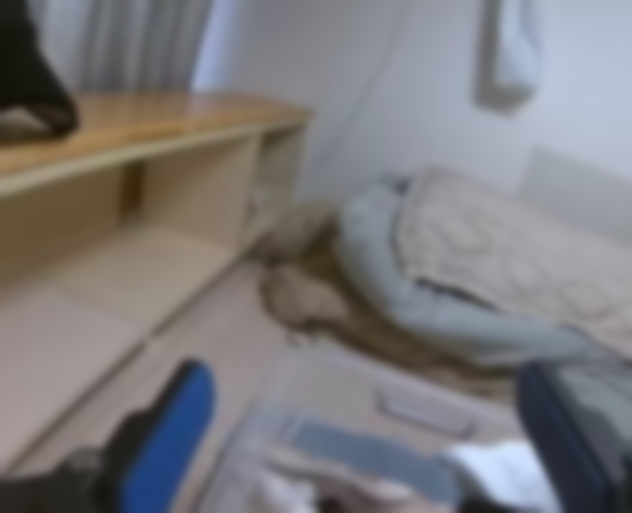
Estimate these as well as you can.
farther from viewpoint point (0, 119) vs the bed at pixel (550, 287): bed at pixel (550, 287)
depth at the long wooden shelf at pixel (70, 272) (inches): 27
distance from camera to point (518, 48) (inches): 34
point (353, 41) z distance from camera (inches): 42
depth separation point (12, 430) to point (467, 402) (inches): 13
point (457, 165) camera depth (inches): 43
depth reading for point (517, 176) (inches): 42
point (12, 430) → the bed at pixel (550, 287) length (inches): 33
